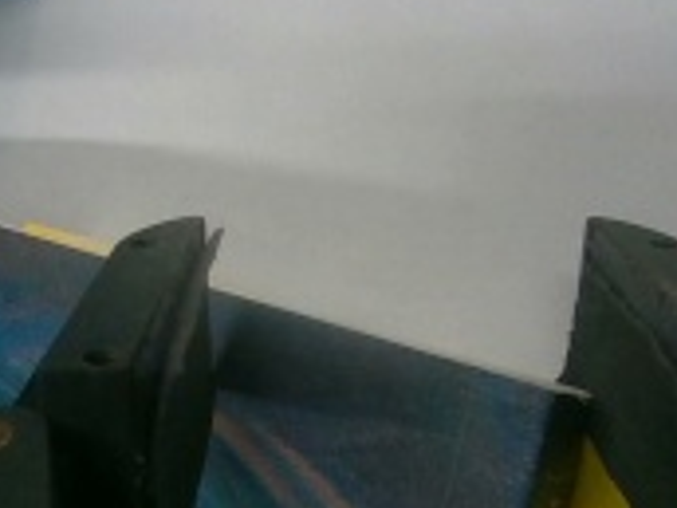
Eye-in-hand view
Input: Along the viewing direction, how far away is the spot at pixel [332, 336]? A rough figure will do. Reply in plain English.
Output: Its depth is about 10 cm.
Input: Is the blue cover @ [352, 506] nearer to the camera than the spot at pixel [72, 454], or the other way round? Reply in plain English.
Output: It looks like the spot at pixel [72, 454] is nearer.
Input: Guess how far the spot at pixel [423, 297] is from the lens. A rough figure will do. Reply in plain English.
Output: Roughly 13 cm from the viewpoint.
Input: Which is nearest the camera out of the spot at pixel [438, 147] and the spot at pixel [218, 76]? Reply in plain English.
Output: The spot at pixel [438, 147] sits closer.
Input: How far is the spot at pixel [533, 198] from where the picture was taken? A rough figure will do. Reply in plain English.
Output: 13 cm from the camera.
Input: How distant is the blue cover @ [352, 506] from the spot at pixel [438, 147]? A rough figure will do. Reply in plain English.
Output: ~6 cm
Input: The spot at pixel [72, 454] is how far from the spot at pixel [533, 198]? A rough figure will do. Reply in plain English.
Output: ~8 cm
